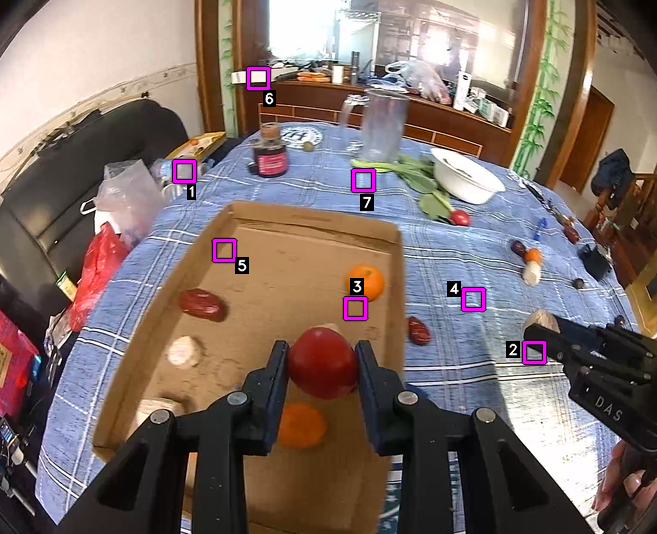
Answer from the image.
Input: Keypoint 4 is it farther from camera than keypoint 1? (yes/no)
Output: No.
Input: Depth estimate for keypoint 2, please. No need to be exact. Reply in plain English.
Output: Relative to the camera, keypoint 2 sits at a depth of 22 centimeters.
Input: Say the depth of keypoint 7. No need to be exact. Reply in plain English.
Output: Measured from the camera, keypoint 7 is 43 centimeters away.
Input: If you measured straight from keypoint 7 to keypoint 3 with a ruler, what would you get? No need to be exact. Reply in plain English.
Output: The actual distance between keypoint 7 and keypoint 3 is close to 26 centimeters.
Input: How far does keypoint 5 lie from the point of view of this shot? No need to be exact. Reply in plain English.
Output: Looking through the camera, keypoint 5 is about 29 centimeters away.
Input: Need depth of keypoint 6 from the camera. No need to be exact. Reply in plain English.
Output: Keypoint 6 appears at a camera distance of 88 centimeters.
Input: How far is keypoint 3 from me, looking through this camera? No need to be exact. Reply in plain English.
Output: Along the camera's viewing axis, keypoint 3 is 24 centimeters out.
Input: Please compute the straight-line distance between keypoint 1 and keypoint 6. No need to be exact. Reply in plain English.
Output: Going straight from keypoint 1 to keypoint 6 covers 51 centimeters.
